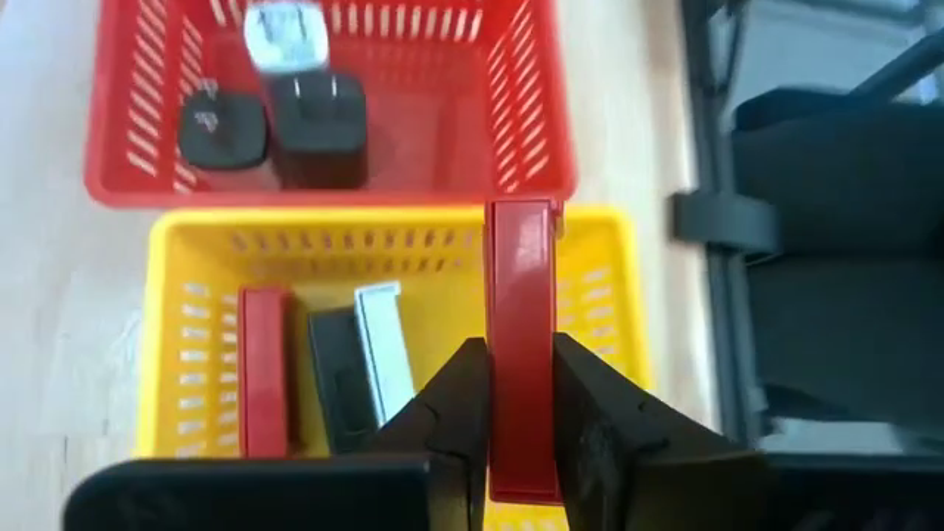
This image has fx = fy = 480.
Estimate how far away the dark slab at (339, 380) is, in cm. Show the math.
True span ≈ 1.7 cm
Edges: (317, 385), (368, 374)
Span in the image = √((368 − 317)² + (385 − 374)²) = 52 px
Depth = focal length × true span ÷ span in the image = 480 × 1.7 ÷ 52 = 15.7 cm
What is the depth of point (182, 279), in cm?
14.3
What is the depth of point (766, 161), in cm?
67.8
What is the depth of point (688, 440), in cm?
6.1
